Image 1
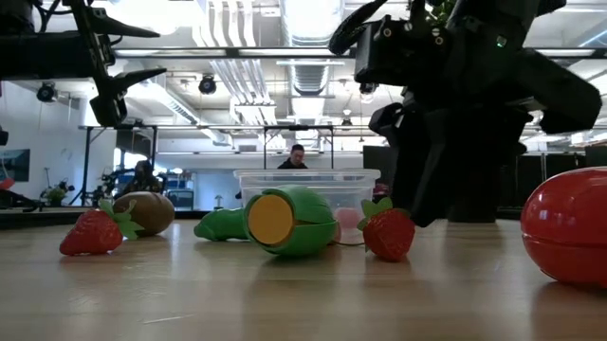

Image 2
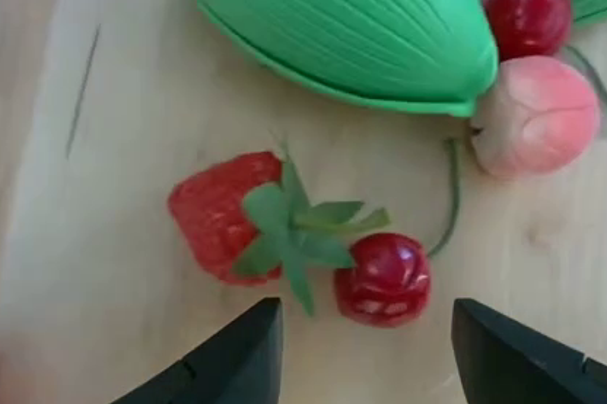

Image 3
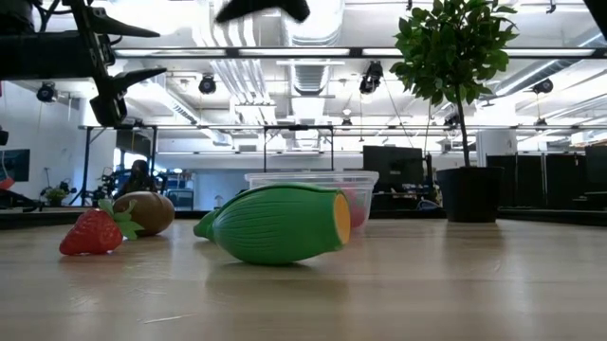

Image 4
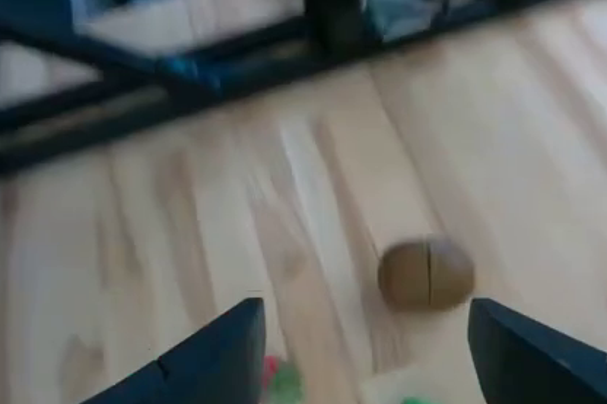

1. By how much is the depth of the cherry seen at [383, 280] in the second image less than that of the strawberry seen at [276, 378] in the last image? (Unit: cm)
21.0
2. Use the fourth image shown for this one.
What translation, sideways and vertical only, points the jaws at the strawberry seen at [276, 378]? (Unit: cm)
5.1 to the left and 14.6 down
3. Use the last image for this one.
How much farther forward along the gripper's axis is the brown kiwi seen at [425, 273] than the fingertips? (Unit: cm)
18.7
